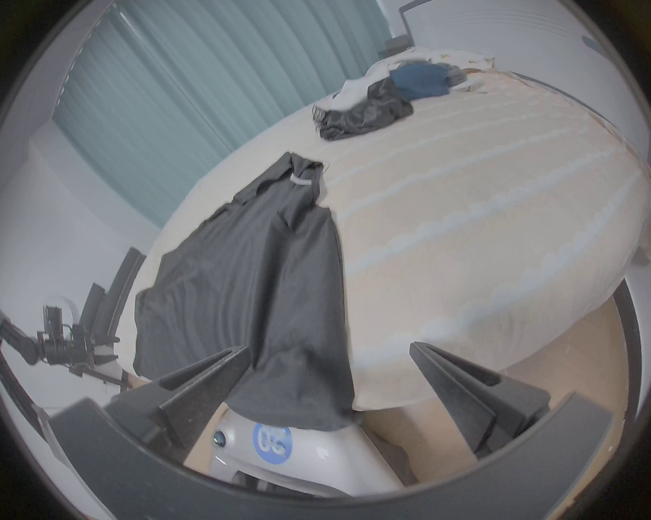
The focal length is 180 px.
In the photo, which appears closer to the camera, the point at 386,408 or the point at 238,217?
the point at 386,408

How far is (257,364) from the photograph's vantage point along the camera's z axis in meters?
0.139

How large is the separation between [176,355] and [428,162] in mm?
469

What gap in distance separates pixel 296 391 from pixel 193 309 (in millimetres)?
232

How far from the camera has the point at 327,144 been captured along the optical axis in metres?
0.350

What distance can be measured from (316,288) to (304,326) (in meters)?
0.036

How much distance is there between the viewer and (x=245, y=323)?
0.171m

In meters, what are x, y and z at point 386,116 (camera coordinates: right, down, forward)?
(0.119, -0.276, 0.271)

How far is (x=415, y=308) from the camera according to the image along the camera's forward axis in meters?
0.117

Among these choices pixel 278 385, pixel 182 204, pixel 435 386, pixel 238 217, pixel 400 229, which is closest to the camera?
pixel 435 386

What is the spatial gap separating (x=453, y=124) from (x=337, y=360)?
38.3 cm

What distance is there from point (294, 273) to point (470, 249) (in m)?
0.163

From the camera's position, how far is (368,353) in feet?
0.381

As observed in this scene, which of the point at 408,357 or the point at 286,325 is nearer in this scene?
the point at 408,357

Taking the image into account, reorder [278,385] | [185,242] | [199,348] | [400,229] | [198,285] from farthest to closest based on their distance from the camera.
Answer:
[185,242] → [198,285] → [199,348] → [400,229] → [278,385]

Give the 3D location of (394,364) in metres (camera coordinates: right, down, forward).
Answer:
(0.048, 0.073, 0.106)

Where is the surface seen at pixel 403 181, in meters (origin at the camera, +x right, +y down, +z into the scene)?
(0.093, -0.093, 0.189)

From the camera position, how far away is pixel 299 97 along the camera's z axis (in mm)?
1117

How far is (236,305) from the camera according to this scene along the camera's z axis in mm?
195

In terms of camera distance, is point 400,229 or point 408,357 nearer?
point 408,357

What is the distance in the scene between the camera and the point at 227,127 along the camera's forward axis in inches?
47.34

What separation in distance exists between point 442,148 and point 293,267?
0.839 ft

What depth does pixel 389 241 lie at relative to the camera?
15.6 centimetres
